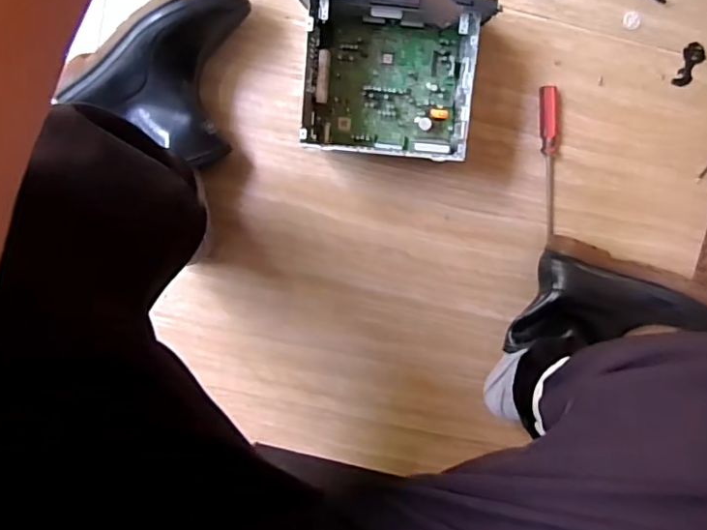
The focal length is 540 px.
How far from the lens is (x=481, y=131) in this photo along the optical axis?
66.6 cm

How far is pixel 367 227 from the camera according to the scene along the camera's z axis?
27.48 inches

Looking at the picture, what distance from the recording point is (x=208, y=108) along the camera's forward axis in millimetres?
667

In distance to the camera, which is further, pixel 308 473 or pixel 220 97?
pixel 308 473

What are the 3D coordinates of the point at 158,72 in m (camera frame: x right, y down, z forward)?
(-0.214, -0.215, 0.607)

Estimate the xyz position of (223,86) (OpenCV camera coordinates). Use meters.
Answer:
(-0.157, -0.220, 0.665)

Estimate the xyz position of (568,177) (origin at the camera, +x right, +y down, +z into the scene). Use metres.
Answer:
(0.278, -0.113, 0.672)

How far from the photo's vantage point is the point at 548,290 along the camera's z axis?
650 mm

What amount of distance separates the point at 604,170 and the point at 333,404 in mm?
472

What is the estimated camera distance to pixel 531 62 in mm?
640

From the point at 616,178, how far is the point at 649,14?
8.21 inches

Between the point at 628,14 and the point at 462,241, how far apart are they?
0.350m

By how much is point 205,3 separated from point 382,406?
53.3 cm

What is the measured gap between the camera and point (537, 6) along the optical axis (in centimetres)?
62.9

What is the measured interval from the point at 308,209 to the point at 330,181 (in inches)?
1.79

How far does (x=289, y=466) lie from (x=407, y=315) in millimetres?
259

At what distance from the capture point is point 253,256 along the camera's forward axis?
70.6cm

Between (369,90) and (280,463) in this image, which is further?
(280,463)

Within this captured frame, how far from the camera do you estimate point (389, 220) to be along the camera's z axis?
69.6 cm

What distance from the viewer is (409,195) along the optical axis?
690 millimetres

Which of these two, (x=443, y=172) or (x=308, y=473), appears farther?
(x=308, y=473)
